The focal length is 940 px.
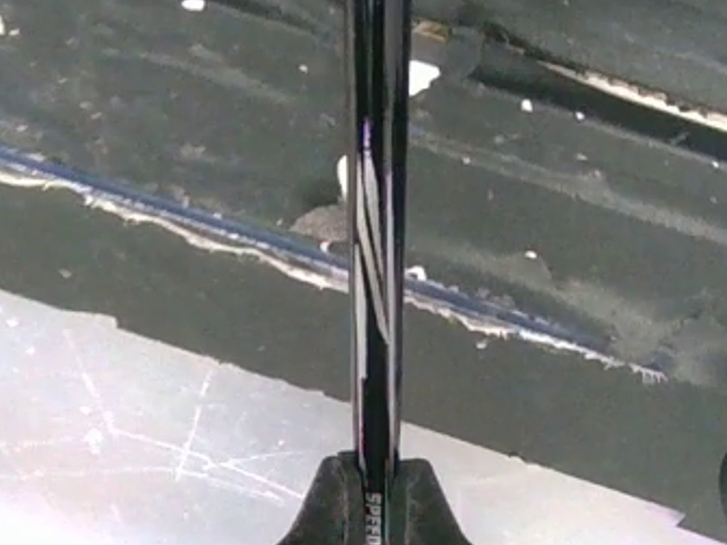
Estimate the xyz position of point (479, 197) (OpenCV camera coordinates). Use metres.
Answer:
(0.026, -0.016, 0.213)

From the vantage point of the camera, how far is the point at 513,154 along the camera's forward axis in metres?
0.202

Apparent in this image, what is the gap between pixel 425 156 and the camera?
0.210 m

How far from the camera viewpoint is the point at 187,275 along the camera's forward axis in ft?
0.849

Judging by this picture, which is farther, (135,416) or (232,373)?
(135,416)

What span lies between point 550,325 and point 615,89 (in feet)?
0.225

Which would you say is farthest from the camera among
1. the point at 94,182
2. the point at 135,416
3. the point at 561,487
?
the point at 135,416

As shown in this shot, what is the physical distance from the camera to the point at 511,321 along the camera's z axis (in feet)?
0.771

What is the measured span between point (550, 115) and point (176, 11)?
0.268 feet

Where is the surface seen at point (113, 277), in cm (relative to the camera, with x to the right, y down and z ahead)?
(-7.1, 0.2, 26.9)

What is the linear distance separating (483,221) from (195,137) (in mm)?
71

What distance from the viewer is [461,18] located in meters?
0.185

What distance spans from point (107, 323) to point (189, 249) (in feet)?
0.172

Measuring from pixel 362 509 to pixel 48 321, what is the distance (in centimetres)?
20.4

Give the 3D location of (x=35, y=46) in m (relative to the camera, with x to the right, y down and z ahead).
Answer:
(-0.075, -0.051, 0.222)

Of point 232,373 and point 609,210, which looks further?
point 232,373

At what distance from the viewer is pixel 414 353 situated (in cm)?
25.3

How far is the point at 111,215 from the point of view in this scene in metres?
0.249

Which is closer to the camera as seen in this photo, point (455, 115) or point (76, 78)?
point (455, 115)

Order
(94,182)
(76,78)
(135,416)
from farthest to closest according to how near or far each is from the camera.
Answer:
(135,416), (94,182), (76,78)

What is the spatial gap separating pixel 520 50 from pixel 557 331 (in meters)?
0.077

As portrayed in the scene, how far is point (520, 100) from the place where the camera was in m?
0.193

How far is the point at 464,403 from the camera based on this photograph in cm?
26.2
